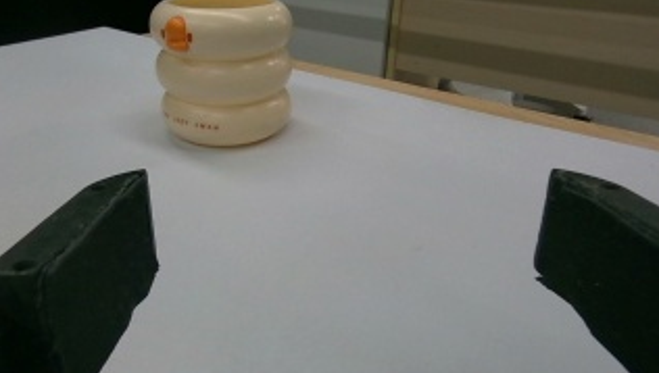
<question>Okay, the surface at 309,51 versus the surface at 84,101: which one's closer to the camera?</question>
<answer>surface at 84,101</answer>
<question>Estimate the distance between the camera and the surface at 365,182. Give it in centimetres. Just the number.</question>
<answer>30.8</answer>
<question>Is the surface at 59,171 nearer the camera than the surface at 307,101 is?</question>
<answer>Yep.</answer>
